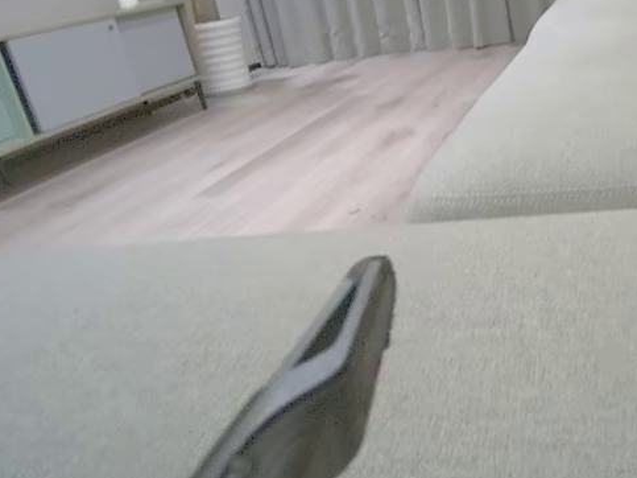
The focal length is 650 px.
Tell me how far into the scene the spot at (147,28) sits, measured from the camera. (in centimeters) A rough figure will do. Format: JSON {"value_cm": 298}
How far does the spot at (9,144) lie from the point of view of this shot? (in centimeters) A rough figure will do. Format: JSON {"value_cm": 244}
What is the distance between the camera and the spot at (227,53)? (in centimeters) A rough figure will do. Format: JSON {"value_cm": 351}
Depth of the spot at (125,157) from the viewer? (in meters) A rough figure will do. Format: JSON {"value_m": 2.67}
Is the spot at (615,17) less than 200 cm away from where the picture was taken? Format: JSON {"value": true}
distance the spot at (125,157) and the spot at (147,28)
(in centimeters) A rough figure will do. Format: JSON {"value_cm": 66}
